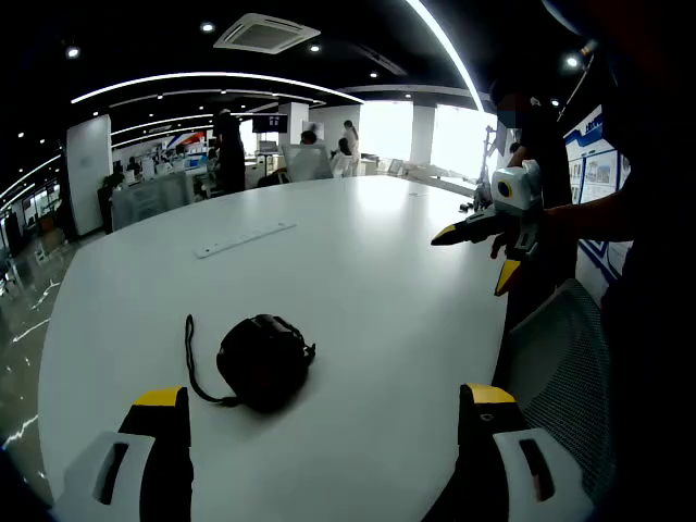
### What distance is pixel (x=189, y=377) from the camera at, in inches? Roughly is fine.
Its depth is about 8 in.

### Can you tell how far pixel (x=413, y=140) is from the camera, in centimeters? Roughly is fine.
I'd estimate 451 cm.

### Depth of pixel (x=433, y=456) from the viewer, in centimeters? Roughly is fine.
Roughly 16 cm.

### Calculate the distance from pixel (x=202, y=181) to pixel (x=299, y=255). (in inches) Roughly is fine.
That's roughly 136 in.

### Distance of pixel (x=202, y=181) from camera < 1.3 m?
no

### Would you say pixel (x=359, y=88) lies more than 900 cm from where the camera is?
no

